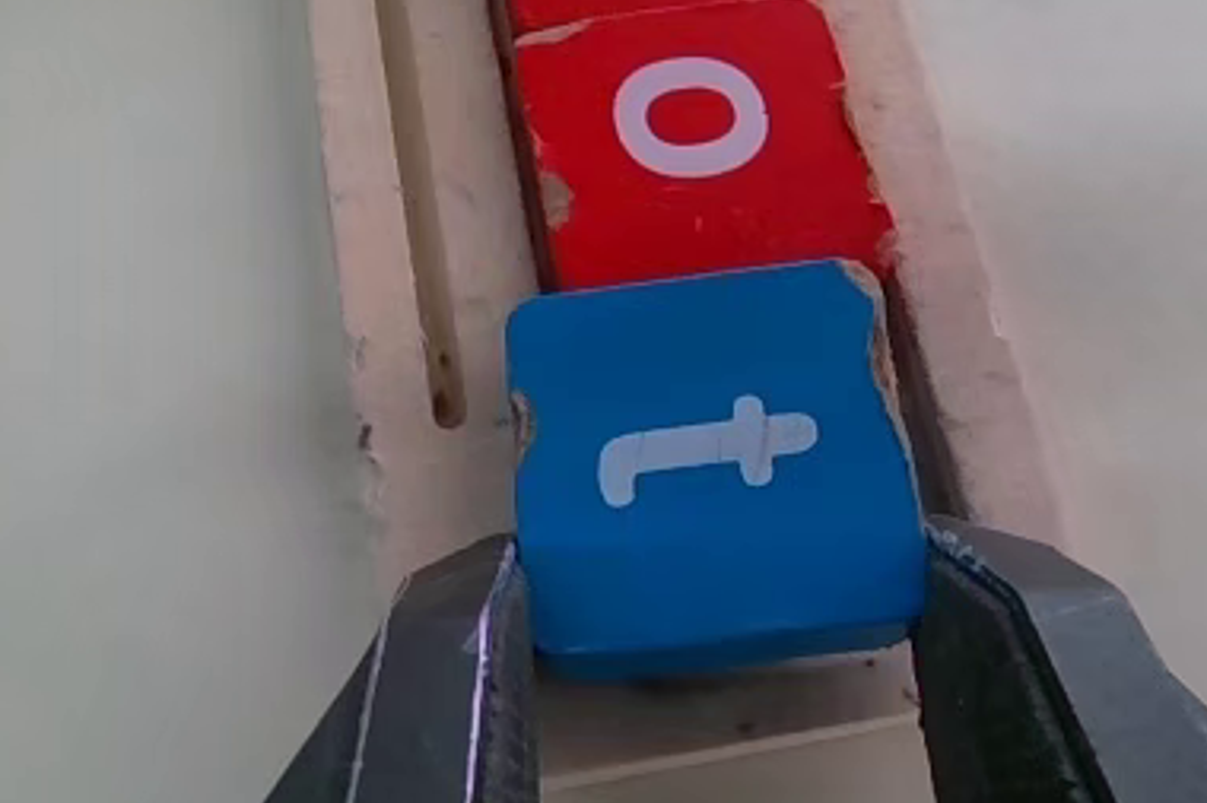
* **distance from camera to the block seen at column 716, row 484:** 9.5 cm
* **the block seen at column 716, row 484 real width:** 3.0 cm
